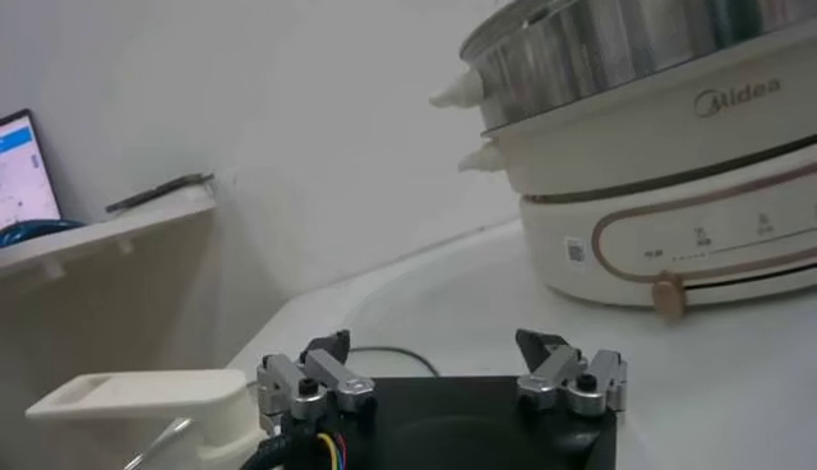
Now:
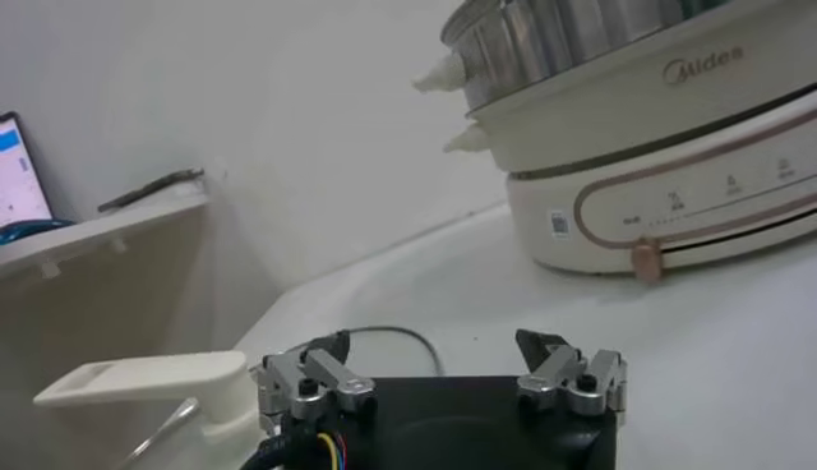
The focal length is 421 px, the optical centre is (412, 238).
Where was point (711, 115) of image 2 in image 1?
[743, 149]
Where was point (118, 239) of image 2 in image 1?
[124, 241]
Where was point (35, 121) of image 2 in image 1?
[46, 118]
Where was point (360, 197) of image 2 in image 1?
[369, 208]
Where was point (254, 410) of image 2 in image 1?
[253, 428]
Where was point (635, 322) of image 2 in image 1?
[653, 362]
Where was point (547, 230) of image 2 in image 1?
[562, 257]
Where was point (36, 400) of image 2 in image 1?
[28, 413]
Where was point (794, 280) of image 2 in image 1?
out of view
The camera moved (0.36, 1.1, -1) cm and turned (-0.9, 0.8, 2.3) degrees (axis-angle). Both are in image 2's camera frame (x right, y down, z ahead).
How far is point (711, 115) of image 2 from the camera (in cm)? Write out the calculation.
In image 1: (743, 149)
Lens distortion: small
With the camera's turn undone = (743, 149) rotated by (0.9, -0.8, -2.3) degrees = (731, 130)
Disparity in x = 731 − 711 = 20 px
Pixels from centre = 731 − 412 = 319 px
Depth = (focal length × move right − pixels from centre × move ahead) / disparity = (421 × 0.36 − 319 × (-1)) / 20 = (151.56 − (-319)) / 20 = 470.56 / 20 = 23.5 cm
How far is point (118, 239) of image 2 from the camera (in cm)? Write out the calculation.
In image 1: (124, 241)
Lens distortion: small
With the camera's turn undone = (124, 241) rotated by (0.9, -0.8, -2.3) degrees = (116, 246)
Disparity in y = 246 − 239 = 7 px, too small to triangulate
Depth by eye ≈ 60.1 cm
